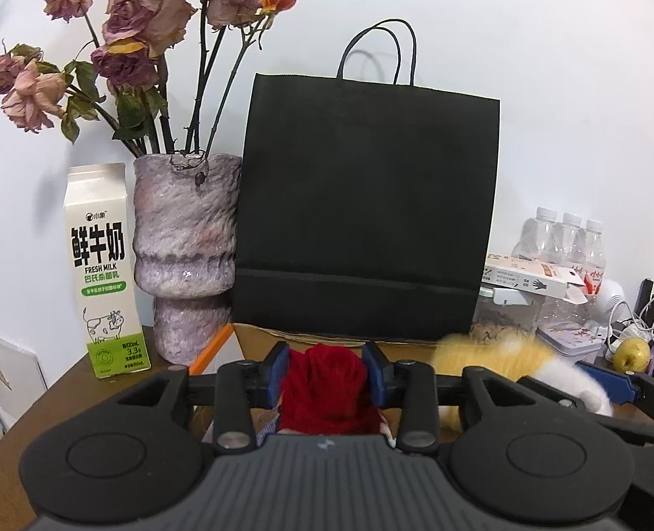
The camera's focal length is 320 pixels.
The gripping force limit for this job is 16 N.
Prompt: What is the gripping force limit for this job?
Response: The gripping force limit is 16 N.

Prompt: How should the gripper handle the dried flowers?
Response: Very gently, by the stems.

Prompt: the depth at the red rose located at (325, 386), in cm? Number only.
Response: 12.1

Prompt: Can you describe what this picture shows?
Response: A dark gripper is in front of a cluttered table with a vase of wilted flowers, a carton, a large black paper bag, an open box holding something red, clear bottles and other small items against a white wall.

Prompt: Estimate the distance that separates the black paper bag located at (367, 201) and the milk carton located at (102, 273). (in cm) Number only.
Response: 27.5

Prompt: Looking at this photo, what's the depth of the milk carton located at (102, 273), in cm? Number only.
Response: 26.0

